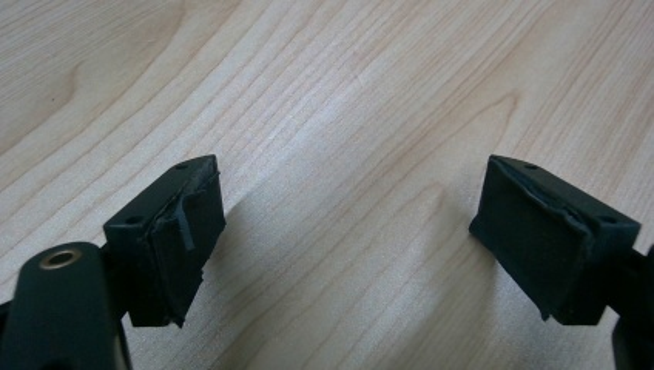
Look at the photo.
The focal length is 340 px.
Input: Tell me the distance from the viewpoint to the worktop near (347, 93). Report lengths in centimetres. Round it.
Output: I'd estimate 12 centimetres.
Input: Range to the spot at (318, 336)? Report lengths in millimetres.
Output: 89 millimetres from the camera.
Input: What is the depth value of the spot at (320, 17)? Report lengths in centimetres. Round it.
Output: It's about 14 centimetres away.
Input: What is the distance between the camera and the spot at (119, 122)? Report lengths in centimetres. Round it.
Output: 12 centimetres or so.
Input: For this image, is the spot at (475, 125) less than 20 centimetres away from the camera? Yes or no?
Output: yes
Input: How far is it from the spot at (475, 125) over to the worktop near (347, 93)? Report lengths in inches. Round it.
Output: Straight line: 2 inches.
